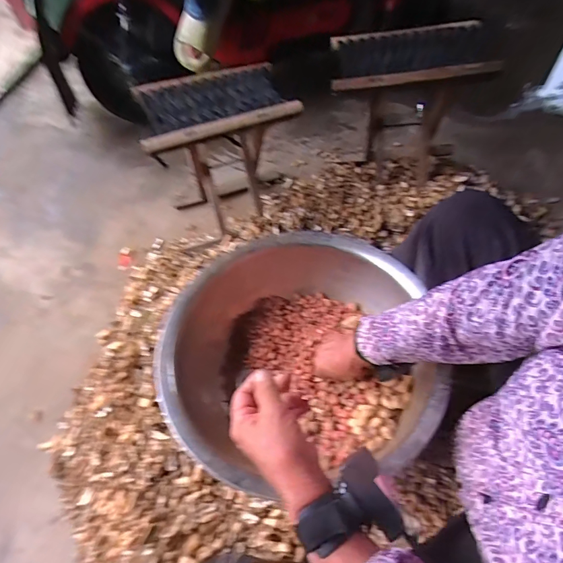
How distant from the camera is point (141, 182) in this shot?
108.7cm

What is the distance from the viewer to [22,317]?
91.5 centimetres

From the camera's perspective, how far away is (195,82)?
81.5 centimetres

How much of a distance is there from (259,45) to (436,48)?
1.633 ft

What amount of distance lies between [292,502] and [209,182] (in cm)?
78.6

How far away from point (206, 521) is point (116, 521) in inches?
6.02

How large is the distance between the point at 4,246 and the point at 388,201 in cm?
99.5

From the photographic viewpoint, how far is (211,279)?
74.2cm

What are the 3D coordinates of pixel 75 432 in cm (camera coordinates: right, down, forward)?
(-41.0, 30.0, 76.3)

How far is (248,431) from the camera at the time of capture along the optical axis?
14.17 inches

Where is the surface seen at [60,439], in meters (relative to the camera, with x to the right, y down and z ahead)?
(-0.444, 0.317, 0.768)

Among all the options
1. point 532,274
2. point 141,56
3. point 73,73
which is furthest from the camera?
point 73,73

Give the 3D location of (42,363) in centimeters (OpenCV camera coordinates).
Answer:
(-54.7, 18.7, 87.8)

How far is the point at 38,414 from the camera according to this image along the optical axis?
823 millimetres

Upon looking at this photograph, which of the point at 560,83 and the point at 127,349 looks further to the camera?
the point at 560,83

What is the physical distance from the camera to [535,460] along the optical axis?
0.316 m

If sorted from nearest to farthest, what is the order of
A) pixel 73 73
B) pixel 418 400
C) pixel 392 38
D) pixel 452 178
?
pixel 418 400, pixel 392 38, pixel 452 178, pixel 73 73

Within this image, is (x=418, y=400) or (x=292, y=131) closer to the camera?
(x=418, y=400)

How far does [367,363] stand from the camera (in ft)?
1.842

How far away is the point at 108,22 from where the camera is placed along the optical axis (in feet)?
3.276

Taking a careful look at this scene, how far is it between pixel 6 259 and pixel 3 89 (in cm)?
71.2

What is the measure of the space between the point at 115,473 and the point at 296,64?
1046 mm
